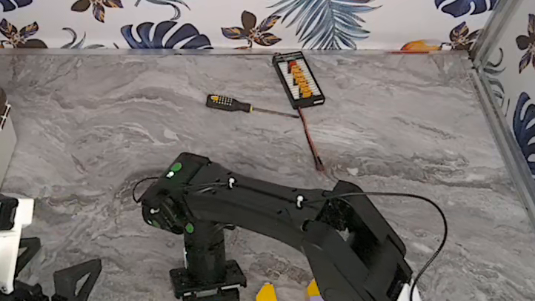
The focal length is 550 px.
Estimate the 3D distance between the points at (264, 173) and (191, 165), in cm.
34.9
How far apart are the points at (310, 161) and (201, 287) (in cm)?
39.4
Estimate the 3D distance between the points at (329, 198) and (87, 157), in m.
0.58
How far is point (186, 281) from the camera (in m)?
0.78
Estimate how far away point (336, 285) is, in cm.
56.7
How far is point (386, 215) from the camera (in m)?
0.60
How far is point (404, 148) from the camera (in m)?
1.08
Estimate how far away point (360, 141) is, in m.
1.09
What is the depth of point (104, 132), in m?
1.10
